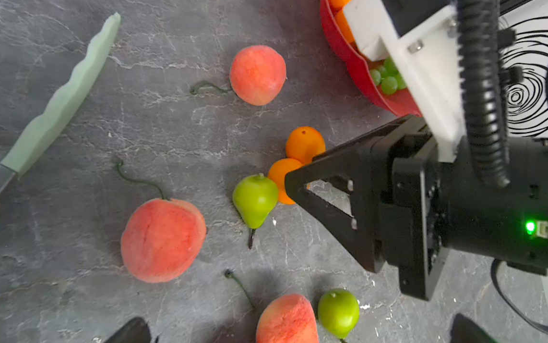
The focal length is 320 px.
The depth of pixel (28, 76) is 17.7 centimeters.
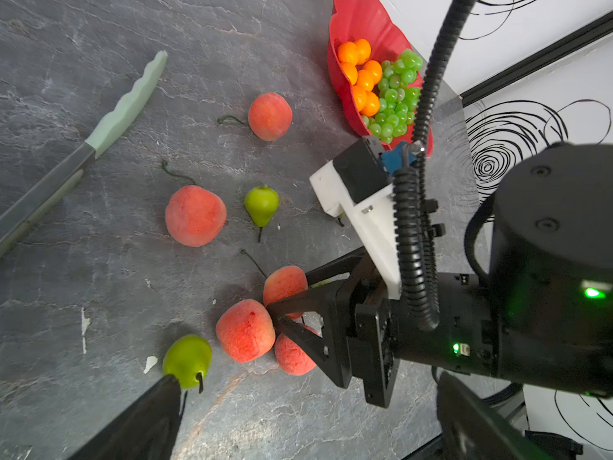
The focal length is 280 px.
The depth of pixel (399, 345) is 17.6 centimeters.
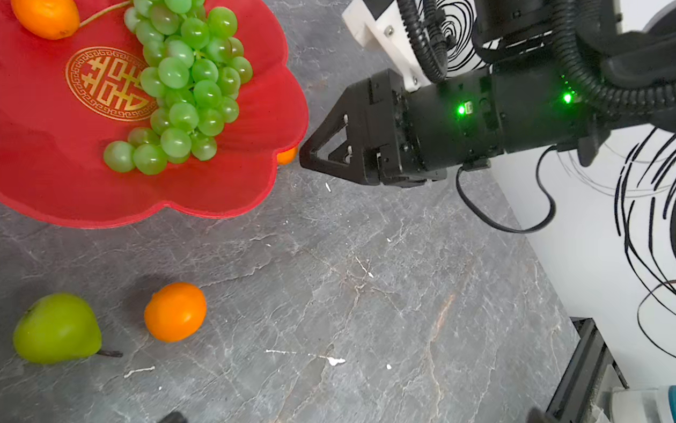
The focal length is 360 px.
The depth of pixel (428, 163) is 25.7 centimeters.
